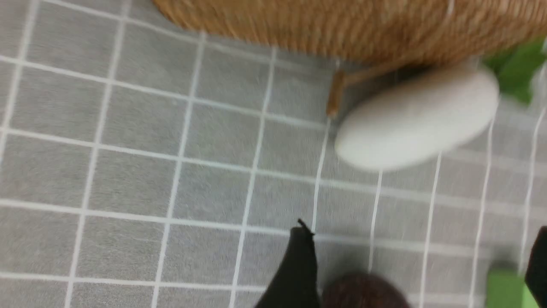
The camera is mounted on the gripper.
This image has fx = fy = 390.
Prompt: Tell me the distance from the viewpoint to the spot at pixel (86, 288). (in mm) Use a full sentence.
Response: Along the camera's viewing axis, the spot at pixel (86, 288) is 230 millimeters out.

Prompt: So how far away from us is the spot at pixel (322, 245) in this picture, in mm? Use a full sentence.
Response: The spot at pixel (322, 245) has a depth from the camera of 273 millimeters.

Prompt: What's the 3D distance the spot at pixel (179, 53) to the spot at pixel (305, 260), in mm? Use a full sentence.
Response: The spot at pixel (179, 53) and the spot at pixel (305, 260) sit about 194 millimeters from each other.

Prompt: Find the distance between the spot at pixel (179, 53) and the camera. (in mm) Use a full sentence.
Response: The camera is separated from the spot at pixel (179, 53) by 250 millimeters.

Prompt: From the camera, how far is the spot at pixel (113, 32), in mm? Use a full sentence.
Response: The distance between the lens and the spot at pixel (113, 32) is 238 millimeters.

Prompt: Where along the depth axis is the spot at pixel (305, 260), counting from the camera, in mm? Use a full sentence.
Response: The spot at pixel (305, 260) lies at roughly 94 millimeters from the camera.

